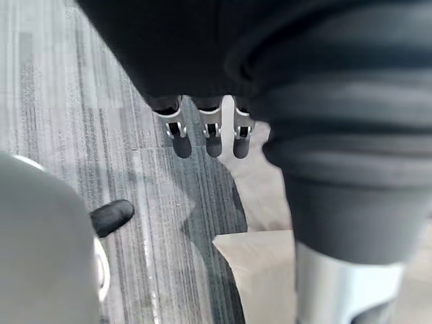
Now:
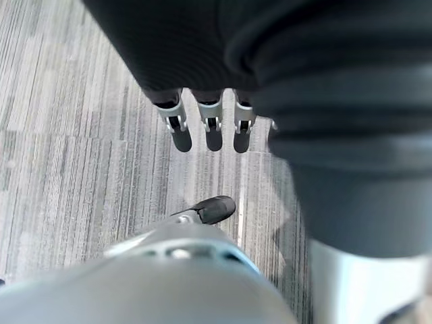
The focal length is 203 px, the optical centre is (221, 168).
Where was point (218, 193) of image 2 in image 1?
[111, 198]
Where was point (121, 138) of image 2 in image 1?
out of view
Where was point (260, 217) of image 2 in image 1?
[164, 213]
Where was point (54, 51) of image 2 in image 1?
out of view
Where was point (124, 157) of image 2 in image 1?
out of view
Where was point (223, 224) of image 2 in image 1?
[122, 230]
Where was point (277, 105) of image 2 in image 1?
on the gripper
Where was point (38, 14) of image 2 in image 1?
out of view
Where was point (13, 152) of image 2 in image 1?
out of view
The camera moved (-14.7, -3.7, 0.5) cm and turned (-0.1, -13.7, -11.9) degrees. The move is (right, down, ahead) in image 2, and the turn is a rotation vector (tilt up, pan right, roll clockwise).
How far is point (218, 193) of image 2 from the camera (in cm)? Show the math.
Match in image 1: (111, 198)
Lens distortion: small
Without the rotation = (111, 198) rotated by (0.1, 13.7, 11.9) degrees = (164, 178)
Parallax in x = 164 - 218 = -54 px
Pixels from centre = 164 - 221 = -57 px
Depth = (focal length * move right - pixels from centre * move ahead) / parallax = (203 * (-14.7) - (-57) * 0.5) / (-54) = (-2984.1 - (-28.5)) / (-54) = -2955.6 / (-54) = 54.7 cm
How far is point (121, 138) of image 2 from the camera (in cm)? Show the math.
Match in image 1: out of view, so can't triangulate
Depth: about 54.5 cm
